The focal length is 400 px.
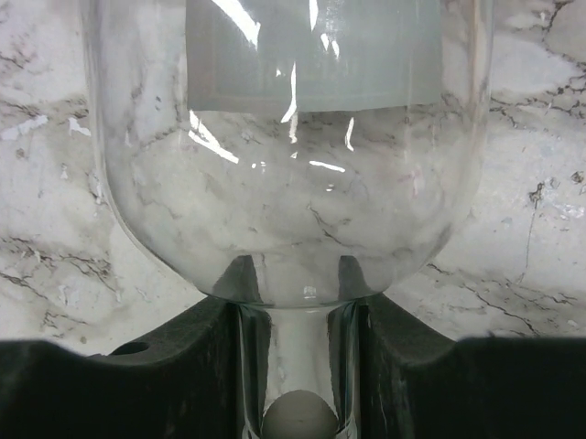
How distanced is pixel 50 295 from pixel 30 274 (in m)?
0.017

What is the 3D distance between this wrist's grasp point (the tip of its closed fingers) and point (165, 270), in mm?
95

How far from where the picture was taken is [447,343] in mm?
75

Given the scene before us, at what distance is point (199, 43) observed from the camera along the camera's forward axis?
0.100 metres

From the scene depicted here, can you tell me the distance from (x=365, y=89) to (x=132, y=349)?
0.076 m

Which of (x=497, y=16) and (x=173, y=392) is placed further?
(x=497, y=16)

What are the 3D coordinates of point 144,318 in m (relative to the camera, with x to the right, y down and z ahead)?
(-0.079, 0.053, 0.217)

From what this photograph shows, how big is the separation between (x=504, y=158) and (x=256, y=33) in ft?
0.408

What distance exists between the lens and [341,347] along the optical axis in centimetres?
8.1

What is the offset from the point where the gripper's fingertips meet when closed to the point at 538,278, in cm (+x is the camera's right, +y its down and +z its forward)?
(10.3, 0.6, 1.6)

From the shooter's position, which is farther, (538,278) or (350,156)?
(538,278)

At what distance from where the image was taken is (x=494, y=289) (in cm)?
17.0

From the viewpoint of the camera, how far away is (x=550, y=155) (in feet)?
0.529

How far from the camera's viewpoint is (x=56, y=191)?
0.226 meters

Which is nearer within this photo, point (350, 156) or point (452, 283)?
point (350, 156)

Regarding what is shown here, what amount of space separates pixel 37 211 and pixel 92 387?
222mm

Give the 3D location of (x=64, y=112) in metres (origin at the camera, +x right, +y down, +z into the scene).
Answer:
(-0.123, -0.058, 0.221)

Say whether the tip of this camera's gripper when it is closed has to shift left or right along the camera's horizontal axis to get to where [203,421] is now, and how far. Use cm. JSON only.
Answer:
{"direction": "left", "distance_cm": 2.1}

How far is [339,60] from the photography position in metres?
0.094

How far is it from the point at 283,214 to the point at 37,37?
204mm

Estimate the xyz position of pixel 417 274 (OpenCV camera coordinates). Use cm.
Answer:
(5.8, 2.5, 17.9)

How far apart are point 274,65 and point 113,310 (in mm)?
178

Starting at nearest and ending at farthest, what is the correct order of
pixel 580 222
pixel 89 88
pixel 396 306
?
pixel 396 306 < pixel 580 222 < pixel 89 88

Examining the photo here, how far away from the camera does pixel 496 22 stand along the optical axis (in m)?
0.164

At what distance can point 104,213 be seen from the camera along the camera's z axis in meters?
0.219

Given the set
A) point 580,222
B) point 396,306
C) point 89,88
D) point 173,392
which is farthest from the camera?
point 89,88

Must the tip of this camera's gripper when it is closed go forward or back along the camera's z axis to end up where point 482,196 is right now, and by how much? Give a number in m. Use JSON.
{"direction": "forward", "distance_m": 0.020}
